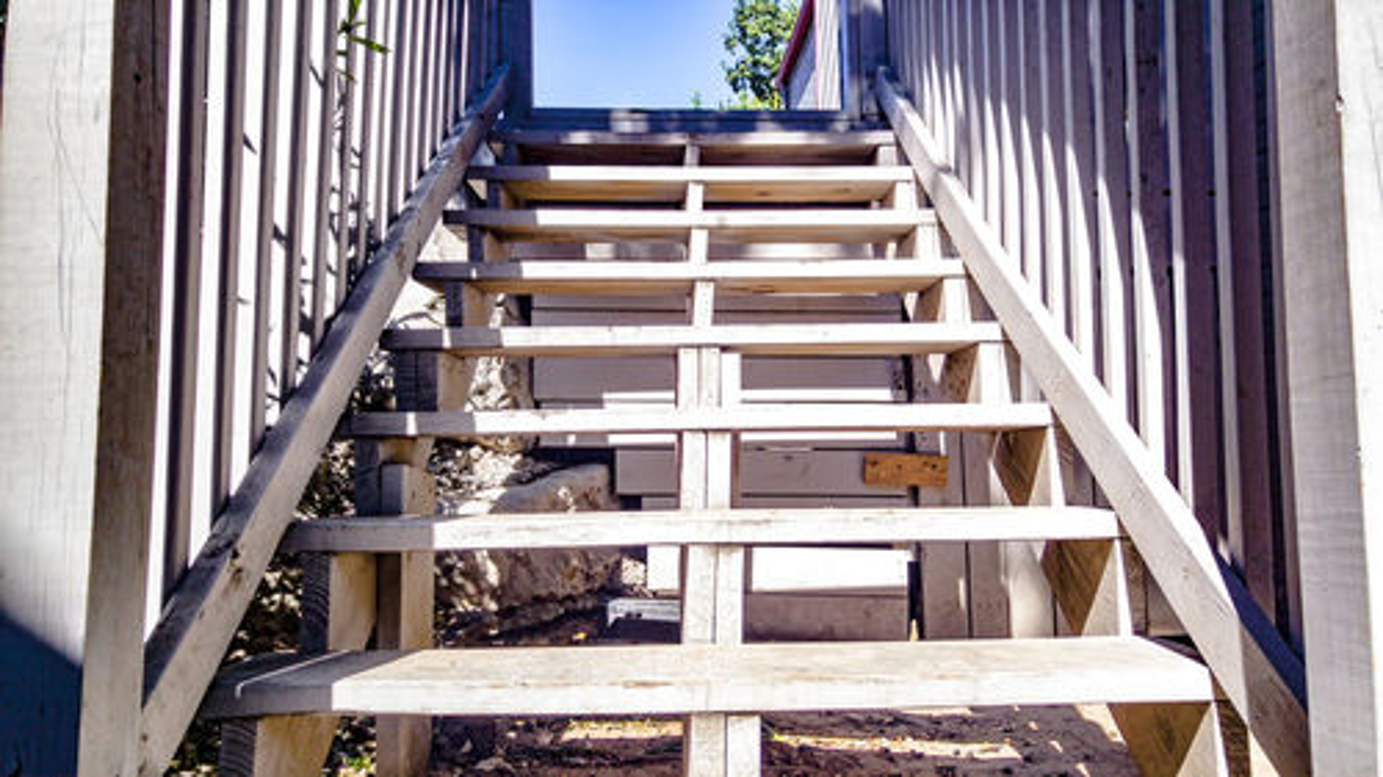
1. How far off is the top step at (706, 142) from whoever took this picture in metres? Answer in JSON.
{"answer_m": 2.77}
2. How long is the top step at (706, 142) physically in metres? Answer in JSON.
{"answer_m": 1.13}
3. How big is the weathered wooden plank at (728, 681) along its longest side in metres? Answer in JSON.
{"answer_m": 1.24}
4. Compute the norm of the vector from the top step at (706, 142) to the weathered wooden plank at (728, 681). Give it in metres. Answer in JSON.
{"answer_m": 1.86}
